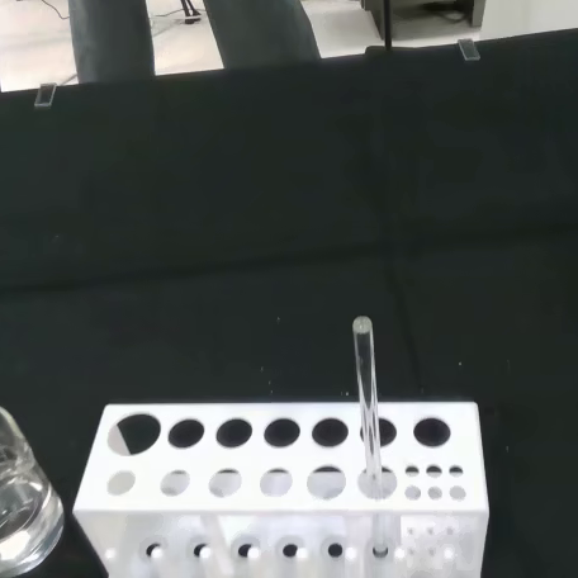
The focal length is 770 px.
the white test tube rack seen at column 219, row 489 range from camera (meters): 0.439
